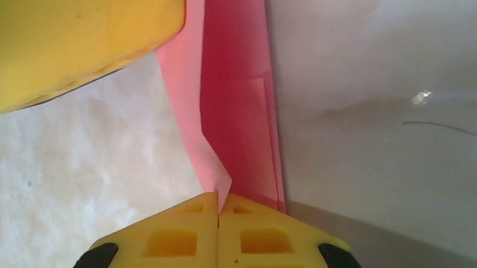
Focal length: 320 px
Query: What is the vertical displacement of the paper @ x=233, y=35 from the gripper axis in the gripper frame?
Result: up by 4.6 centimetres
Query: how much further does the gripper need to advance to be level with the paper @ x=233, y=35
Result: 2.2 centimetres
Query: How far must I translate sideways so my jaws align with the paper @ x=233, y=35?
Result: right by 0.4 centimetres
